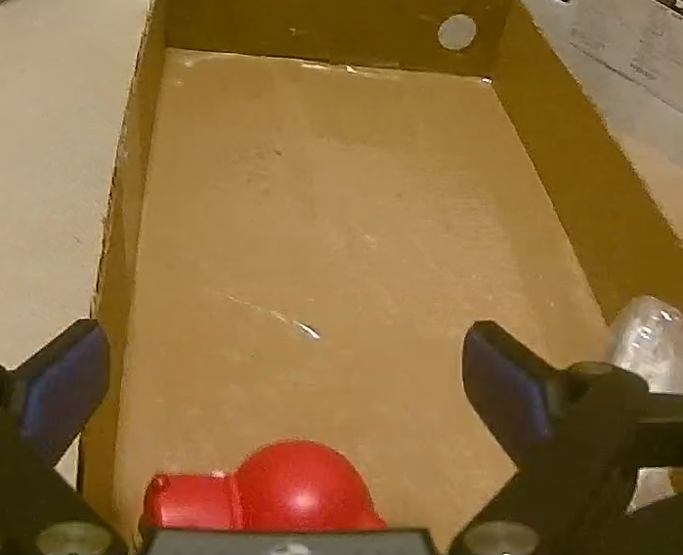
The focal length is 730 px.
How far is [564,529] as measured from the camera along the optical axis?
2.65 inches

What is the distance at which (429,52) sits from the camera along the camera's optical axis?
0.434 metres

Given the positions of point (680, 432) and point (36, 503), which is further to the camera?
point (680, 432)

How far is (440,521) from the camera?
0.783 feet

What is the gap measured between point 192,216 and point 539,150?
0.625 ft

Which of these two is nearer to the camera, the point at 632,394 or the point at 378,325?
the point at 632,394

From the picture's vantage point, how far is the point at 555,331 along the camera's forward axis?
0.311 m

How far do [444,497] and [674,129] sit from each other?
34.0 cm

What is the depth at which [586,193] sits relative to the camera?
13.33 inches

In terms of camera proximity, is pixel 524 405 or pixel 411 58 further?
pixel 411 58

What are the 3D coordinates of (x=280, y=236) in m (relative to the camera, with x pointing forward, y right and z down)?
(0.320, -0.027, -0.018)

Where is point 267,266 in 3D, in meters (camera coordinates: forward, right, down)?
(0.307, -0.031, -0.005)

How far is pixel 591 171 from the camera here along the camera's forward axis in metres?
0.334

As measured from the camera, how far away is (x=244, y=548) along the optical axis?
0.064 m

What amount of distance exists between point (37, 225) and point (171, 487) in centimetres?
15.9

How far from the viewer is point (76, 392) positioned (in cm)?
11.9

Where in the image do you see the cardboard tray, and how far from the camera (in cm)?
(592, 143), 33.2 cm

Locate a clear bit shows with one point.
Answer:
(656, 343)

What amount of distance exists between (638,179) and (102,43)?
0.317 metres
